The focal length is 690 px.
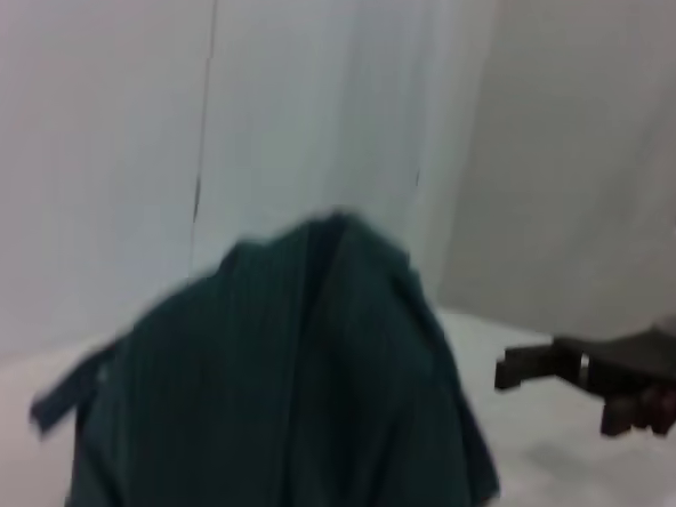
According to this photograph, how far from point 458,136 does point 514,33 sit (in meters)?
0.269

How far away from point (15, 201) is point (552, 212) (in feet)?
4.079

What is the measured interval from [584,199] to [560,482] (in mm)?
1119

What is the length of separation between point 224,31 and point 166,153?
0.462 feet

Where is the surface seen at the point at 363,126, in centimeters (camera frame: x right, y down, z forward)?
(3.8, -19.0, 104.2)

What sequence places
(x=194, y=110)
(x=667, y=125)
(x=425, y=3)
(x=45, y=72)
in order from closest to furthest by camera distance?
(x=45, y=72) → (x=194, y=110) → (x=425, y=3) → (x=667, y=125)

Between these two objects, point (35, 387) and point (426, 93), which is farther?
point (426, 93)

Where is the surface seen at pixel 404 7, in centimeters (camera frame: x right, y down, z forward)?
(10.2, -37.9, 108.3)

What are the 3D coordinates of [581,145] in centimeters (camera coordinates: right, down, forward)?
(52.4, -23.2, 151.9)

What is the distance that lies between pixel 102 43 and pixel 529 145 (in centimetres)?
116.2

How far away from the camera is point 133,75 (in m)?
0.593

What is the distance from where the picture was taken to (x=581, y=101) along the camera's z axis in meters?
1.517

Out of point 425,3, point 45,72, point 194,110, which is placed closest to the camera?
point 45,72

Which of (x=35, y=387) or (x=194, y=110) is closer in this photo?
(x=35, y=387)

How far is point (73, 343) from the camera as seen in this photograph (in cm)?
60.2

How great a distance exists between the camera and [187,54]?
650 mm

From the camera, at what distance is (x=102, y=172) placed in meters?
0.586

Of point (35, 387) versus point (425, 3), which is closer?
point (35, 387)

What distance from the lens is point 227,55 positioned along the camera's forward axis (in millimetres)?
705

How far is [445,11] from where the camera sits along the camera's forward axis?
1.252 m

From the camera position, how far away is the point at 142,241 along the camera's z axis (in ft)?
2.131

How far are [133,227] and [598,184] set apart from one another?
115.8 cm

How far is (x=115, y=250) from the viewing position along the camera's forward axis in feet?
2.040
